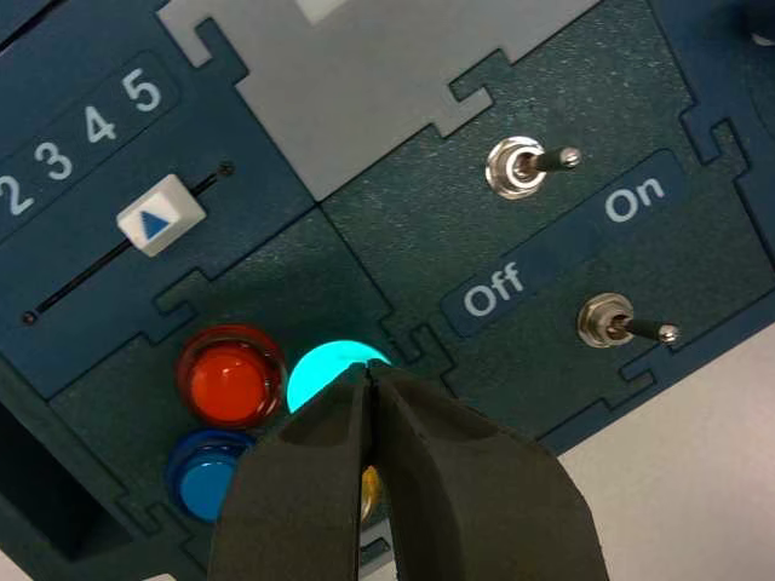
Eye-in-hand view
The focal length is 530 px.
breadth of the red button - 3.0 cm
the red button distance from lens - 14.2 cm
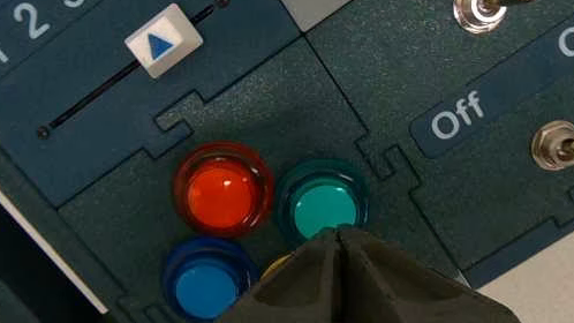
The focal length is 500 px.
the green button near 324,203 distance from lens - 15.6 cm
